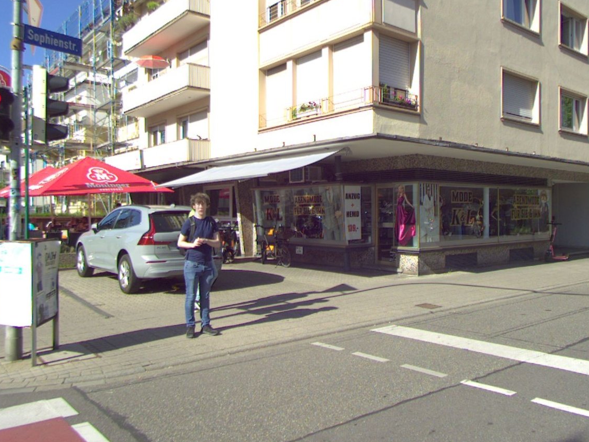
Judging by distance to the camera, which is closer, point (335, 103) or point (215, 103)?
point (335, 103)

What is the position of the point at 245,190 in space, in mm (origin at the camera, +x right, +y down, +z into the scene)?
(-1707, -1001, 17719)

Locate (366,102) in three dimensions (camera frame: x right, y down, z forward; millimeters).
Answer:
(1595, -2520, 11444)

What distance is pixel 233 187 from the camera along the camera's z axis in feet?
63.5

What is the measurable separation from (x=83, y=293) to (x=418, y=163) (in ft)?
26.0

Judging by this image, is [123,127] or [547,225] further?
[123,127]

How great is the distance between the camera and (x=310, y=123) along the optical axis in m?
13.0

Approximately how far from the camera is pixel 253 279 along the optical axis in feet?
38.3

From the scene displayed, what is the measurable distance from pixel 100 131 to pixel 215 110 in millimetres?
14384

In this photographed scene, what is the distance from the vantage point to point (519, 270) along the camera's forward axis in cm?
1313

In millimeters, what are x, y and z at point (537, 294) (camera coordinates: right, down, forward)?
(4659, 1356, 9940)

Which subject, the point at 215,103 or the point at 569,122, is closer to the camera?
the point at 215,103

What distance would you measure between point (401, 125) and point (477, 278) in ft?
12.5

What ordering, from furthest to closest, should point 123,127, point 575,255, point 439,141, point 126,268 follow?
point 123,127, point 575,255, point 439,141, point 126,268

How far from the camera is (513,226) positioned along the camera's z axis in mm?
17583

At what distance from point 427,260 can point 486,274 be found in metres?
1.40

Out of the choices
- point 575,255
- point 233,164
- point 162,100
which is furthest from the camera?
point 162,100

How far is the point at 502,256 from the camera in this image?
1479 cm

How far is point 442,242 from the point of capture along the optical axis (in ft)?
41.8

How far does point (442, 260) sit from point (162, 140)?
53.6 ft

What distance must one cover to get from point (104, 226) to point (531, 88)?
13.1 meters

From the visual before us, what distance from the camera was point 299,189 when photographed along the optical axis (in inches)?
662

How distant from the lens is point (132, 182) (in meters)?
16.1
